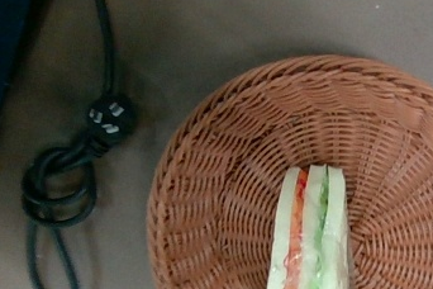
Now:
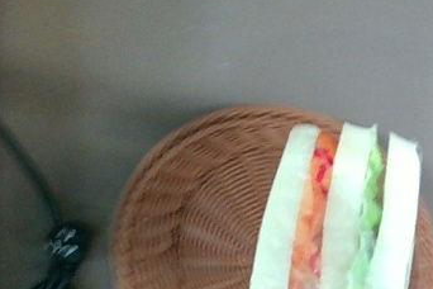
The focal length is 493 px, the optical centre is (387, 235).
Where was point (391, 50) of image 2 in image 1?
out of view
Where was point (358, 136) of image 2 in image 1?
moved
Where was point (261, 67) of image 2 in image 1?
[419, 30]
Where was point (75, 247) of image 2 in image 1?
[116, 129]
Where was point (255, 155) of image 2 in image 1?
[366, 121]
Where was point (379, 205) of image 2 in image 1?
moved
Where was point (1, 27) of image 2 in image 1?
out of view
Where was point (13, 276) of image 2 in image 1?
[30, 125]
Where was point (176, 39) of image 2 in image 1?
out of view
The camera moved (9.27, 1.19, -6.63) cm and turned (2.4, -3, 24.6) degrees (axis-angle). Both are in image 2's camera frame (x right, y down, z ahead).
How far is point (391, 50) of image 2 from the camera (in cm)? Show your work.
Same point in image 1: out of view, so can't triangulate
Depth by eye ≈ 43.2 cm
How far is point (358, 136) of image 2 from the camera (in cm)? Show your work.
Same point in image 1: it moved, so can't triangulate
Depth by eye ≈ 15.2 cm
